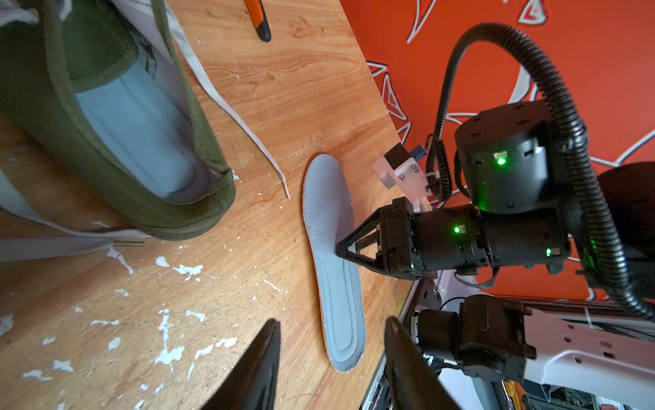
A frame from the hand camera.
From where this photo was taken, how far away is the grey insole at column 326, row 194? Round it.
~12 inches
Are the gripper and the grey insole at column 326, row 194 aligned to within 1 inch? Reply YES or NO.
NO
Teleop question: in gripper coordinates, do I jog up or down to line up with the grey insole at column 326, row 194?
down
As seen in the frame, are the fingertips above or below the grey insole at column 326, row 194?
below
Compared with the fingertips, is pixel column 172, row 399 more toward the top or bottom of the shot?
bottom
